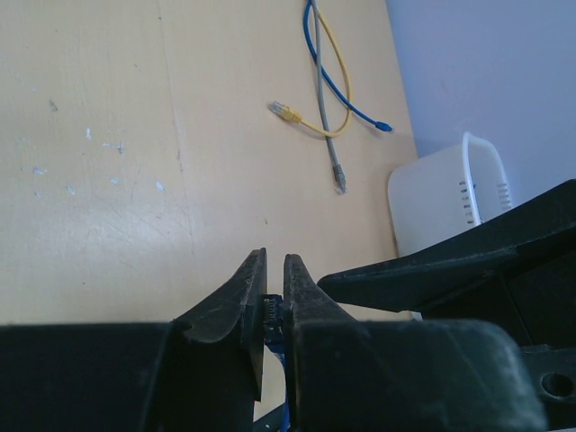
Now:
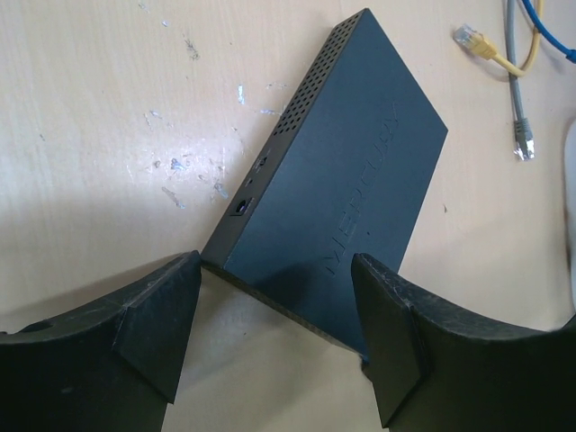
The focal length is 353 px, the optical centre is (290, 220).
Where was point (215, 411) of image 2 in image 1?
hidden
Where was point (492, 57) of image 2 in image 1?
[300, 122]
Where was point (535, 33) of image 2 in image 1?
[348, 110]
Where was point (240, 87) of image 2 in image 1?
[88, 129]
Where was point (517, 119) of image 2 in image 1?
[334, 165]
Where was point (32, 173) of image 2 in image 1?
out of view
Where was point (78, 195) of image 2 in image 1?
out of view
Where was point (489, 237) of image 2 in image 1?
[313, 247]
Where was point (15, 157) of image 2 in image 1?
out of view
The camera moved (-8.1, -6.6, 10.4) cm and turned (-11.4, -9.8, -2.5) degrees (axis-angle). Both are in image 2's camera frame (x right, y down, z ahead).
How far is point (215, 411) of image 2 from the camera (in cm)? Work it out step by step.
In image 1: hidden, so can't triangulate
Estimated depth ≈ 15.7 cm
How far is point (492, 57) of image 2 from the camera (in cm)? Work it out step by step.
In image 1: (300, 122)
Lens distortion: small
Corrected for the turn = (300, 122) rotated by (11.4, 9.8, 2.5) degrees = (371, 39)
Disparity in x = 371 − 492 = -121 px
Pixels from centre = 371 − 290 = 81 px
Depth = (focal length × move right − pixels from centre × move ahead) / disparity = (353 × (-8.1) − 81 × 10.4) / (-121) = (-2859.3 − 842.4) / (-121) = -3701.7 / (-121) = 30.6 cm
